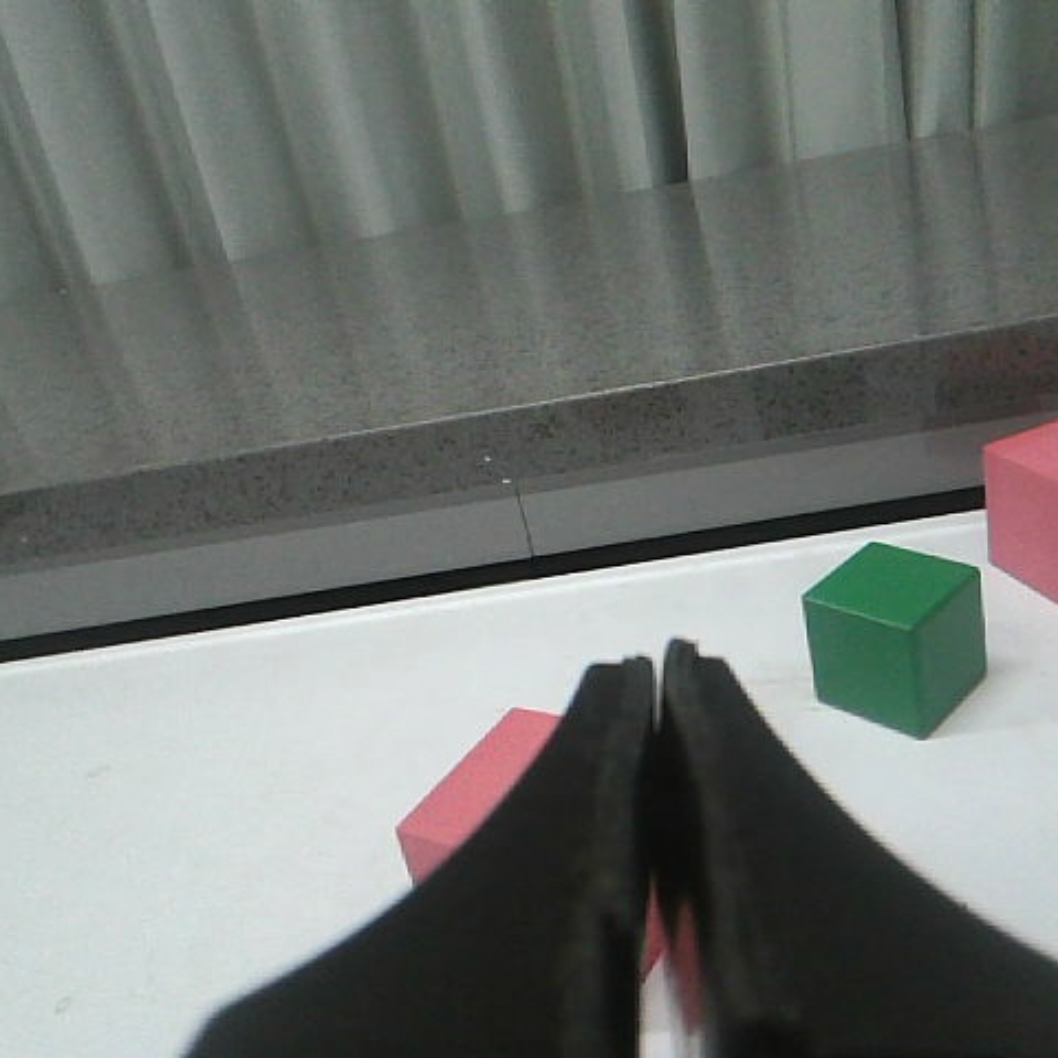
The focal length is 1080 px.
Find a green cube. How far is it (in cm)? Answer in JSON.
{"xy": [895, 622], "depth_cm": 38.7}
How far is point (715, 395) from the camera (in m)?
0.528
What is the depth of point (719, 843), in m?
0.081
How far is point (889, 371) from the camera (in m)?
0.521
